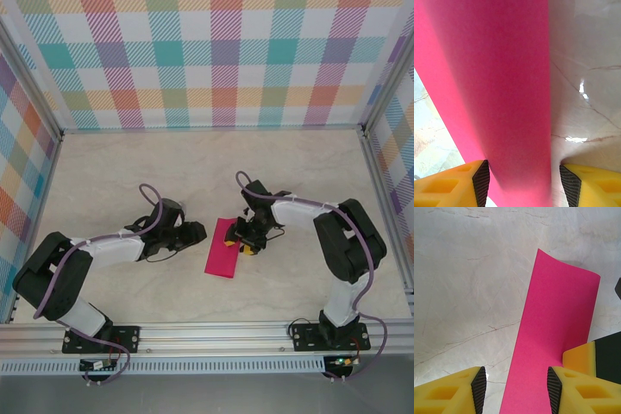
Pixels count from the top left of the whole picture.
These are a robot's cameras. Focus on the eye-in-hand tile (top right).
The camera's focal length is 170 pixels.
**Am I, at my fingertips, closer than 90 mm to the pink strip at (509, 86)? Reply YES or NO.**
YES

